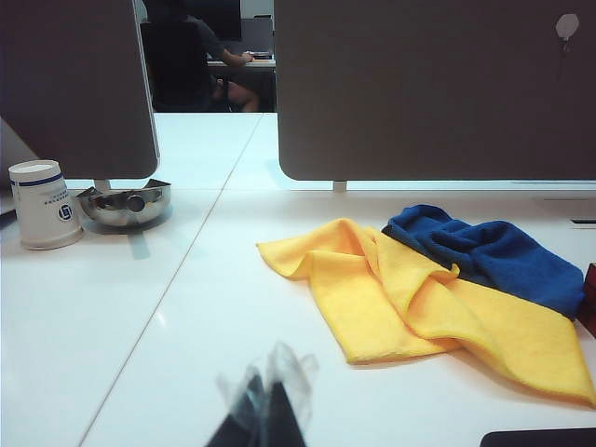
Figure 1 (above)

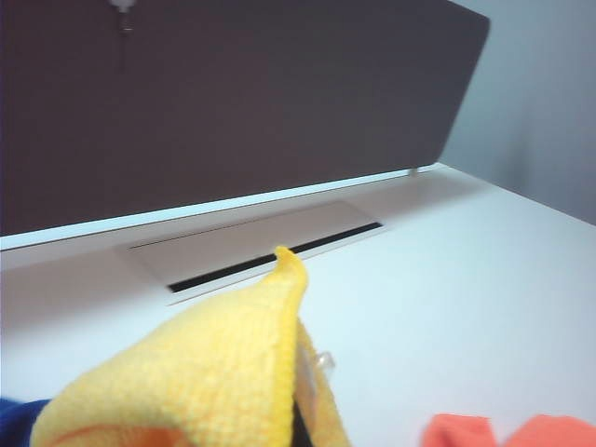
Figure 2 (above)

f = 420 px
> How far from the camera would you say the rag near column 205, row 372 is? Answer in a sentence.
By my estimate, the rag near column 205, row 372 is 7.8 cm from the camera.
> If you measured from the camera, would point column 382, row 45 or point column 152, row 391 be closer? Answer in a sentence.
Checking point column 382, row 45 against point column 152, row 391, the one with less depth is point column 152, row 391.
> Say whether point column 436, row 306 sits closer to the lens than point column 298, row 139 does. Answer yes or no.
yes
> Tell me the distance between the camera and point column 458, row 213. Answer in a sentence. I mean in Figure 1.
Relative to the camera, point column 458, row 213 sits at a depth of 62.7 cm.
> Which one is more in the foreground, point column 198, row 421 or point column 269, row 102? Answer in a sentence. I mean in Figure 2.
Comparing how far point column 198, row 421 and point column 269, row 102 are from the camera, the nearer is point column 198, row 421.
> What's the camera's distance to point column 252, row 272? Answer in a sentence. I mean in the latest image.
The distance between the camera and point column 252, row 272 comes out to 47.4 cm.
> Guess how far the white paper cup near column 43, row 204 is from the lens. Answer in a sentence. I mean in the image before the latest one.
The depth of the white paper cup near column 43, row 204 is 51.0 cm.
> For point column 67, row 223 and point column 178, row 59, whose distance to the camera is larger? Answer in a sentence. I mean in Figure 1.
Between point column 67, row 223 and point column 178, row 59, the greater distance from the camera belongs to point column 178, row 59.
